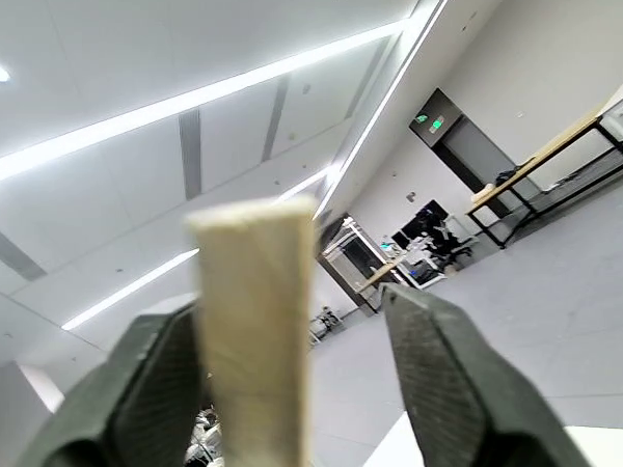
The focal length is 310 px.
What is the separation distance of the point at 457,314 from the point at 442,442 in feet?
0.088

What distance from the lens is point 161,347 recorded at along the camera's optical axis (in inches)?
2.52

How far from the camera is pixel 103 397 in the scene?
53mm

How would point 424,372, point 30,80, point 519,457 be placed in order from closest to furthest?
point 519,457 < point 424,372 < point 30,80

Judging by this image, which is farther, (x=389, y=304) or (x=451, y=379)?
(x=389, y=304)

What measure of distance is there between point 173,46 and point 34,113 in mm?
745

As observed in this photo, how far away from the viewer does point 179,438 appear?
6.7 centimetres

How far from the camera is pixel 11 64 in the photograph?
1.315m

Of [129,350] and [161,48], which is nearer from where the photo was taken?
[129,350]

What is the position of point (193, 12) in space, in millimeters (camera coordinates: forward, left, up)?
(1685, 594, 1109)

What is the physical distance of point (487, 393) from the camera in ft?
0.176

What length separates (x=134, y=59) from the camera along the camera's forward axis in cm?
164.8

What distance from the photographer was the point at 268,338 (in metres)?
0.077

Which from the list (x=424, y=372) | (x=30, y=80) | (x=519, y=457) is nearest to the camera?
(x=519, y=457)

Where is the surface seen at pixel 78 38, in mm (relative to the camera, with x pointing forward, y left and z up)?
(1424, 1012, 844)

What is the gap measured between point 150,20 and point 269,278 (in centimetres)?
195.7

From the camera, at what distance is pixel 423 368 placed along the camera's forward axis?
0.232ft

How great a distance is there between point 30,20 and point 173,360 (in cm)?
182.6

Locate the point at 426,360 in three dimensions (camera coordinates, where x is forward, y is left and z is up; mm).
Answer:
(69, -26, -29)

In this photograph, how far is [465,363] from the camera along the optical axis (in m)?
0.059

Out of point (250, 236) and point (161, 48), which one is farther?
point (161, 48)

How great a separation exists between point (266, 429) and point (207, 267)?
0.046 metres
